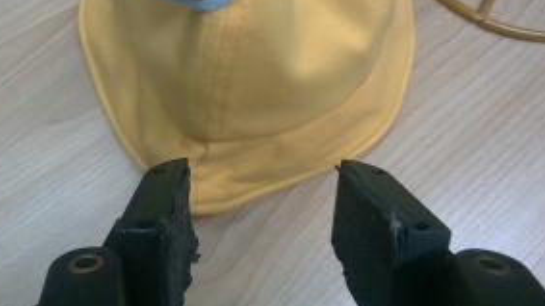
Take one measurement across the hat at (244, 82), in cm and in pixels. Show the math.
True size ≈ 16.9 cm
Opposite edges: (95, 82), (407, 82)
Size in pixels = 407 - 95 = 312 px
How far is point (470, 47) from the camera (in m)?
0.24
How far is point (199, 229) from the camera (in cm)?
21.1
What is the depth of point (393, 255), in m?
0.07
